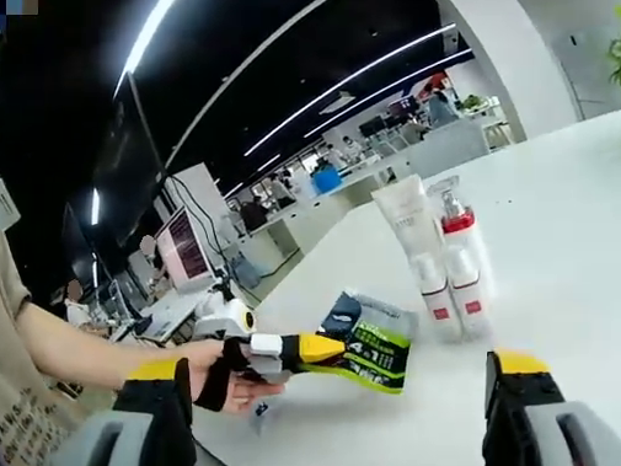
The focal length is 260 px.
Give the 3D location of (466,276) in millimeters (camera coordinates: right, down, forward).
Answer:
(145, 40, 208)

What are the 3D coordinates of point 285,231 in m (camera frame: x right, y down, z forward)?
(-0.393, -0.021, 4.115)

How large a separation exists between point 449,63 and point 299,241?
508.6cm

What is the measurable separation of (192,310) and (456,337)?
0.609 m

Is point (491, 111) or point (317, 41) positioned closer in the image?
point (317, 41)

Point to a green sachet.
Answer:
(370,344)

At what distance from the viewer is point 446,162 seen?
1.106 m

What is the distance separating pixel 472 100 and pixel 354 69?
244.8 centimetres

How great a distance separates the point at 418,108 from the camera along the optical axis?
13.350 ft

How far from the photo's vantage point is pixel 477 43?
5.216 ft

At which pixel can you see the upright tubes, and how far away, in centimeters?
[429,276], 23.1 centimeters

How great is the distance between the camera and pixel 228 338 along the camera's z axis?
0.853ft

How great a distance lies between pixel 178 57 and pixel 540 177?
2.883m

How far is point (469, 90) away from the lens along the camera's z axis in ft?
13.897

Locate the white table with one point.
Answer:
(585,268)

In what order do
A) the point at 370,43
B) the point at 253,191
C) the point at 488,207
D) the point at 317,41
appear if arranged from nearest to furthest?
the point at 488,207
the point at 317,41
the point at 370,43
the point at 253,191

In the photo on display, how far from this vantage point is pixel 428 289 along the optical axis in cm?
23.5

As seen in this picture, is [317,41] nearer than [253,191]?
Yes

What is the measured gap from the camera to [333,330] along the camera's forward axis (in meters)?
0.279

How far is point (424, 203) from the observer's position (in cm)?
26.2
